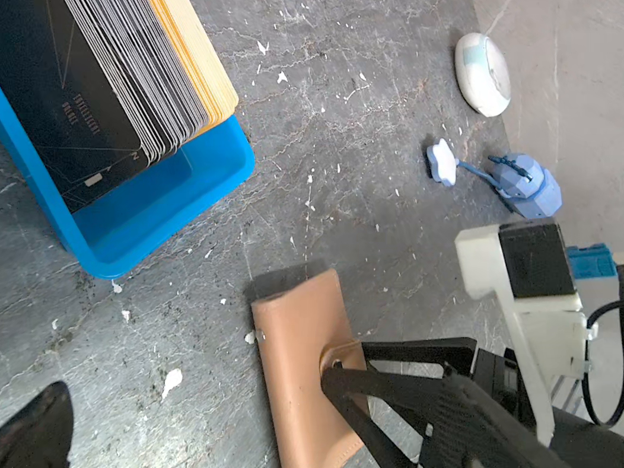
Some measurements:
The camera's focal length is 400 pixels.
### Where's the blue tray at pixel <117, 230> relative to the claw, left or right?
Left for the blue tray at pixel <117, 230>.

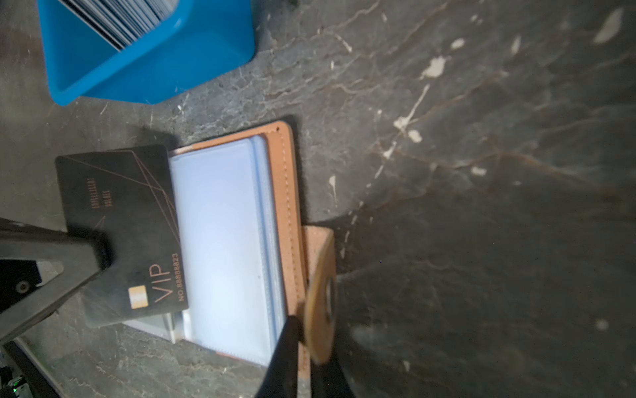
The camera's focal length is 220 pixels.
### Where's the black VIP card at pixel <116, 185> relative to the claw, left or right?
Left for the black VIP card at pixel <116, 185>.

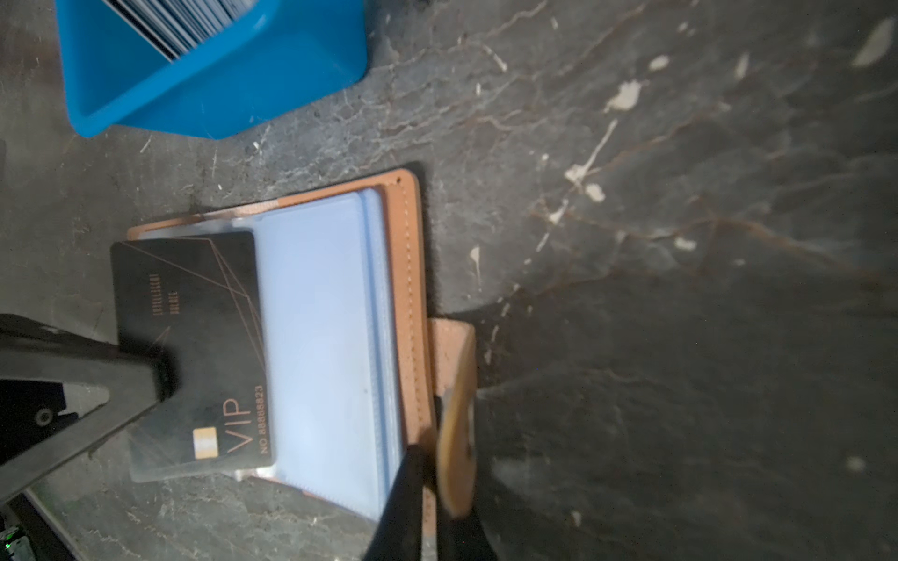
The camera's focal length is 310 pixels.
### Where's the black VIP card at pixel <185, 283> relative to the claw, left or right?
Left for the black VIP card at pixel <185, 283>.

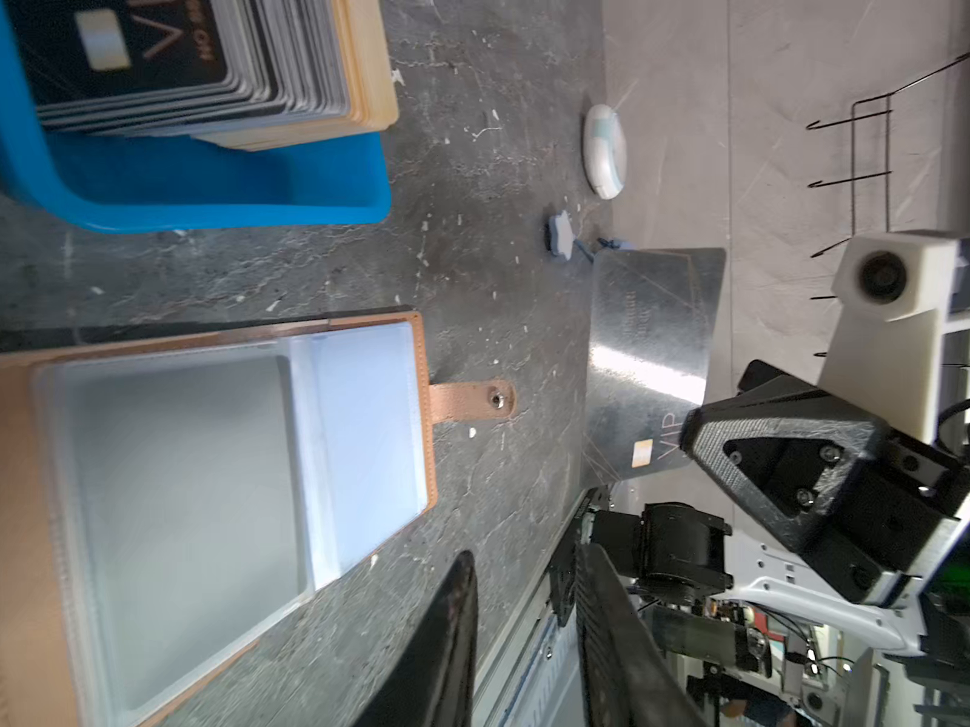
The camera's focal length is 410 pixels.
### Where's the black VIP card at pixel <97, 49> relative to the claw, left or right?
Left for the black VIP card at pixel <97, 49>.

